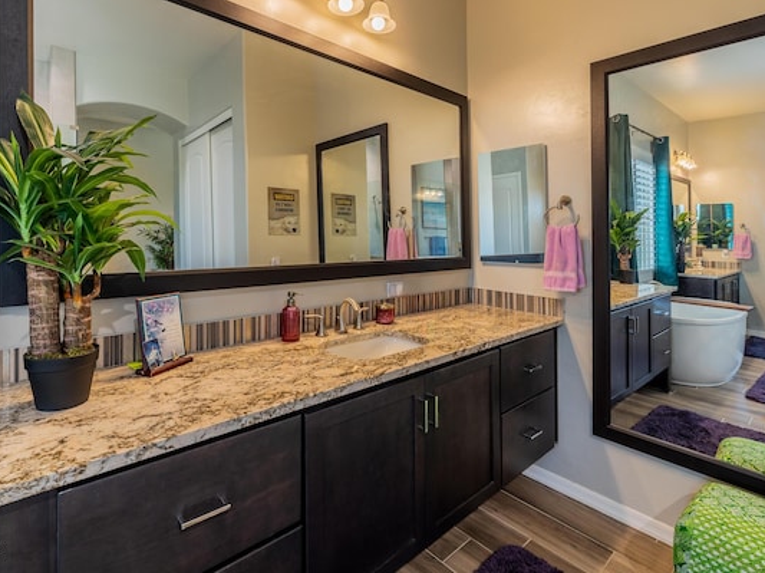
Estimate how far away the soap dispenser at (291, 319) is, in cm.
167.8
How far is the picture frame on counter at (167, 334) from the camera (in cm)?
130.1
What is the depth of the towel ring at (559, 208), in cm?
210.2
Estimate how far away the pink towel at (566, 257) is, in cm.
205.9
